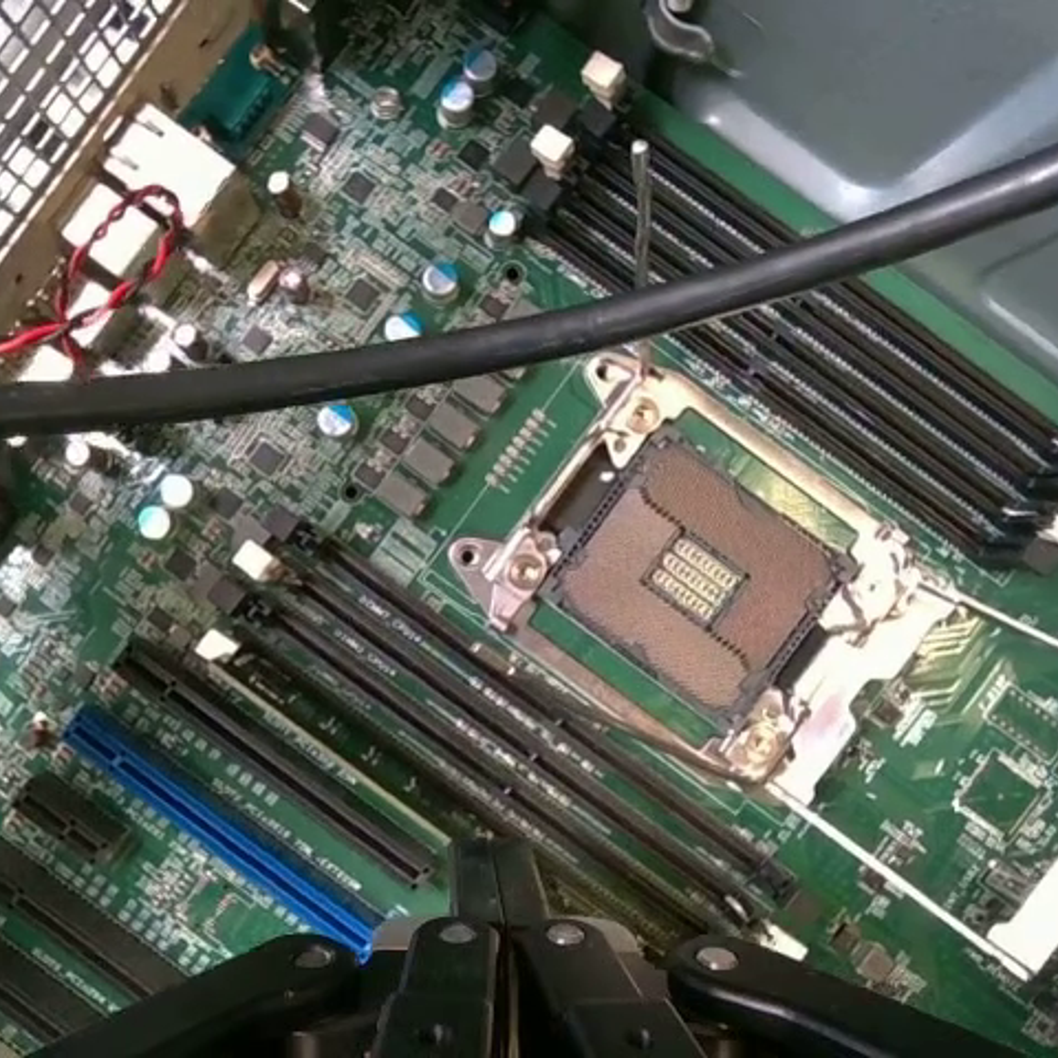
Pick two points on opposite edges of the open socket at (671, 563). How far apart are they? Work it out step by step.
Actual size ≈ 8.7 cm
Edge pixels: (551, 478), (856, 695)
Size in the image = √((856 − 551)² + (695 − 478)²) = 374 px
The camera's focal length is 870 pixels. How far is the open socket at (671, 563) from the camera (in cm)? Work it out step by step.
Distance from the camera = focal length × actual size / size in the image = 870 × 8.7 / 374 = 20.2 cm
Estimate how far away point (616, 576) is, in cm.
21.0
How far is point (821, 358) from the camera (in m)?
0.208
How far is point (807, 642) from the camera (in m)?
0.211
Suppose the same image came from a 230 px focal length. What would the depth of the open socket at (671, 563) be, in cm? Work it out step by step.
Distance from the camera = focal length × actual size / size in the image = 230 × 8.7 / 374 = 5.4 cm
